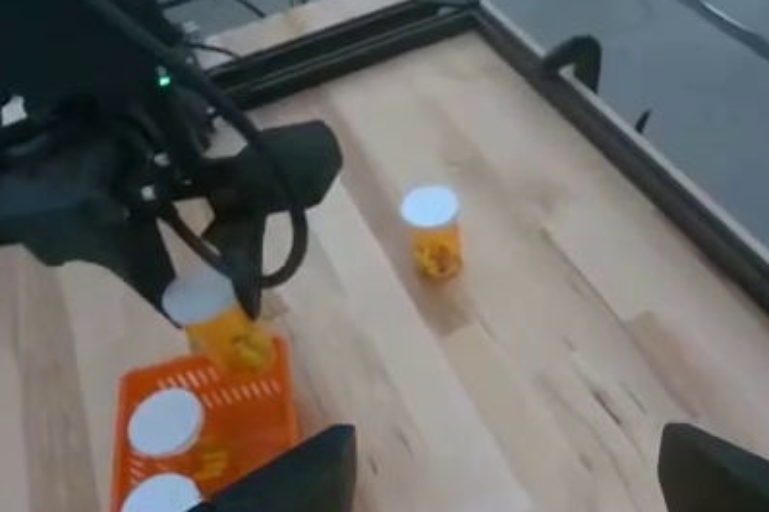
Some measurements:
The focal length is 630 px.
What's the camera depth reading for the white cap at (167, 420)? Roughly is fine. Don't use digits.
fifteen inches
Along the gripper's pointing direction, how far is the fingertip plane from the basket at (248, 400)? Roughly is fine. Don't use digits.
twelve inches
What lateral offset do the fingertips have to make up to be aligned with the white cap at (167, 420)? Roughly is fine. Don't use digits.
left by seven inches
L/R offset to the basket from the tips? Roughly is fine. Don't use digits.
left by six inches
